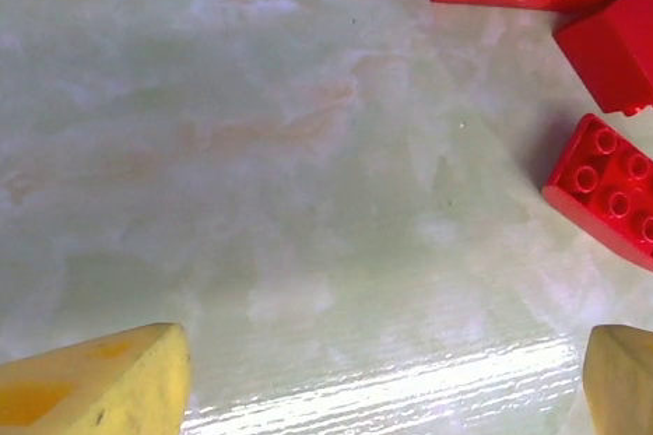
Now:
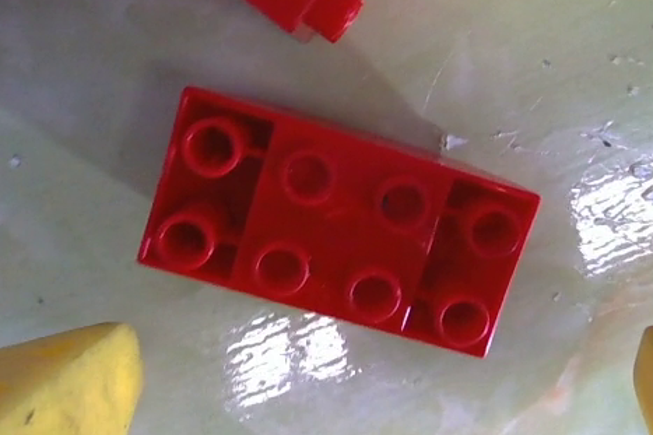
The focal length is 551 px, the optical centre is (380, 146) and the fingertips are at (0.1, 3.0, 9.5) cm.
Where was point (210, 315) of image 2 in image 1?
[529, 237]
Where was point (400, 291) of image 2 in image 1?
out of view
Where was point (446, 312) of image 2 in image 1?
out of view
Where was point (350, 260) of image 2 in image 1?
[644, 210]
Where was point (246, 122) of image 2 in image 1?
[616, 135]
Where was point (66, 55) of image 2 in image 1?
[502, 82]
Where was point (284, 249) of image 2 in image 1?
[623, 195]
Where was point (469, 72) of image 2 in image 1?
out of view
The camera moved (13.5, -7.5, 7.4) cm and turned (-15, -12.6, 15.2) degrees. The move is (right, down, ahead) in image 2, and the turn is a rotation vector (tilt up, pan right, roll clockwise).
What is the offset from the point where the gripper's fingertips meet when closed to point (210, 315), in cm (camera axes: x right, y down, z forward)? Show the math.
Same point in image 1: (529, 237)
Lens distortion: small
Corrected for the turn = (529, 237) rotated by (15, 12.6, -15.2) degrees = (670, 31)
Parallax in x = 670 - 210 = 460 px
Pixels from centre = 670 - 380 = 290 px
Depth = (focal length * move right - pixels from centre * move ahead) / parallax = (551 * 13.5 - 290 * 7.4) / 460 = (7438.5 - 2146) / 460 = 5292.5 / 460 = 11.5 cm
Right of the camera = (x - centre x) * depth / focal length = (210 - 380) * 11.5 / 551 = -3.5 cm
Down from the camera = (y - centre y) * depth / focal length = (315 - 146) * 11.5 / 551 = 3.5 cm
Offset = (right, down, depth) - fingertips = (-3.5, 3.5, 11.5) - (0.1, 3.0, 9.5) = (-3.6, 0.5, 2.0) cm
Between the fingers? maybe
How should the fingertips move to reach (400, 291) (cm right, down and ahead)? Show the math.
Same point in image 1: out of view, so can't triangulate
Depth ~ 9.2 cm
Right of the camera = (x - centre x) * depth / focal length = (400 - 380) * 9.2 / 551 = 0.3 cm
Down from the camera = (y - centre y) * depth / focal length = (291 - 146) * 9.2 / 551 = 2.4 cm
Offset = (right, down, depth) - fingertips = (0.3, 2.4, 9.2) - (0.1, 3.0, 9.5) = (0.2, -0.6, -0.3) cm
Between the fingers? yes
